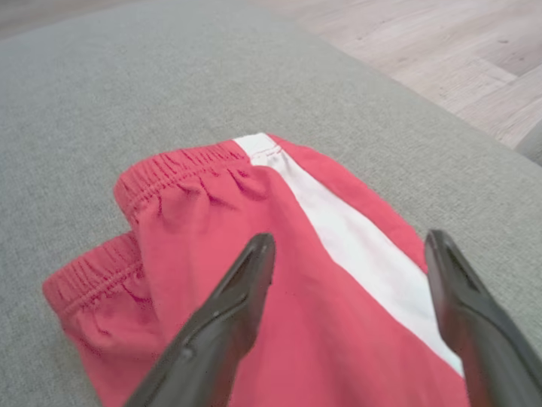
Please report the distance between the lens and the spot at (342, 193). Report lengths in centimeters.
16.7 centimeters
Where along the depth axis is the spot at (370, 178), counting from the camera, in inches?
8.8 inches
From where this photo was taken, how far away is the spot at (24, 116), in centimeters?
30.5 centimeters
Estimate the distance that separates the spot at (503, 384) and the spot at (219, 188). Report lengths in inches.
4.8 inches
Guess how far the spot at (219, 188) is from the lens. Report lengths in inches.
6.2 inches
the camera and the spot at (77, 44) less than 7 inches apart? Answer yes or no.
No
